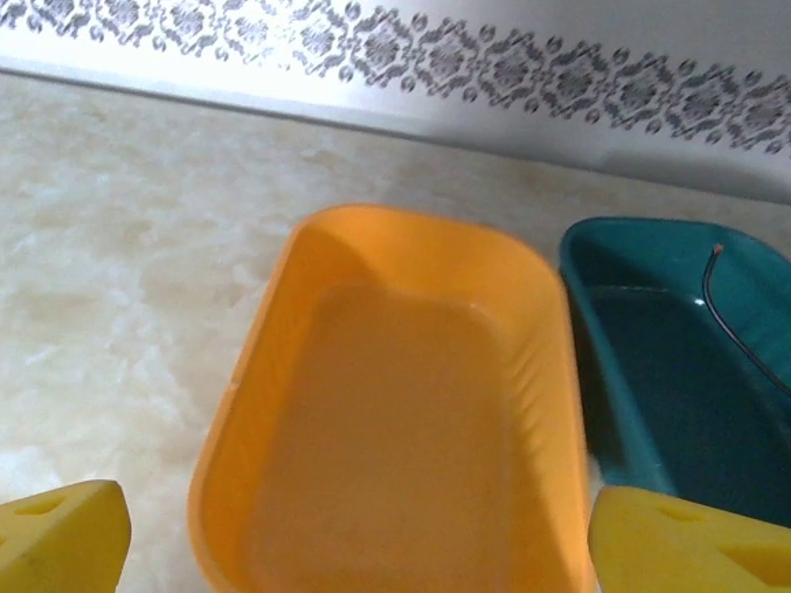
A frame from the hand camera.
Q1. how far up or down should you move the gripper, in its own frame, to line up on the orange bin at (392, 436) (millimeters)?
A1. down: 124mm

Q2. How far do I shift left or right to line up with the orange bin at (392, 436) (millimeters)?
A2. right: 19mm

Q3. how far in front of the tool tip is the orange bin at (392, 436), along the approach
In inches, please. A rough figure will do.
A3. about 7in

